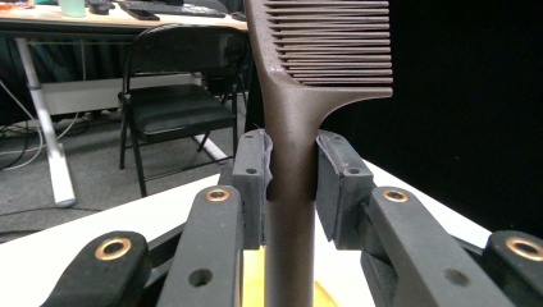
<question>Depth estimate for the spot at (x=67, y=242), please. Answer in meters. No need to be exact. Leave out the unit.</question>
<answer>0.31</answer>
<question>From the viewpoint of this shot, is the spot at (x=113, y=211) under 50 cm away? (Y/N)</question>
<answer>Y</answer>
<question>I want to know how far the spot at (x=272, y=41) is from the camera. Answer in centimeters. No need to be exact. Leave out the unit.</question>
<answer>10</answer>
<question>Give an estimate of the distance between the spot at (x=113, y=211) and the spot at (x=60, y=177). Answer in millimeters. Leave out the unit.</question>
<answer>1174</answer>
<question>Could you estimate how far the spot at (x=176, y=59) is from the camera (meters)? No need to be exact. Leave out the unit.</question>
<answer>0.97</answer>
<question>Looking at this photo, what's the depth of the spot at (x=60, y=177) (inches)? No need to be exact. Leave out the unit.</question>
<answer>49</answer>
